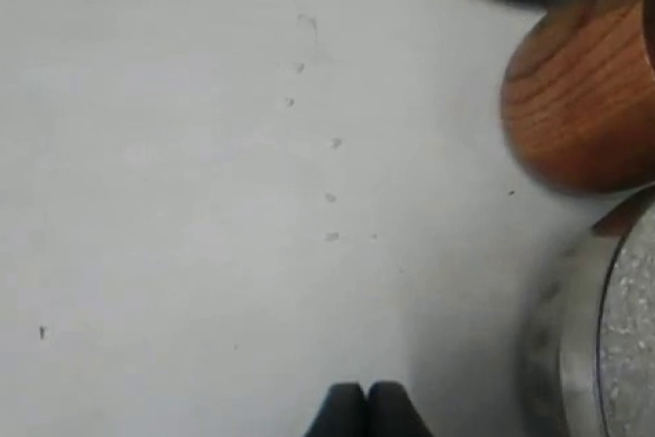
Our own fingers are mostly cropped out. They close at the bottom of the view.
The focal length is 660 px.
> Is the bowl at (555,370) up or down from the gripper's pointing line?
down
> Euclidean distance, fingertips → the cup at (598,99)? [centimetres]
approximately 15.3cm
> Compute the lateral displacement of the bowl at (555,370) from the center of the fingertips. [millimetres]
61mm to the right
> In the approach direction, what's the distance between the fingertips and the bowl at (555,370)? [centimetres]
approximately 8.4cm
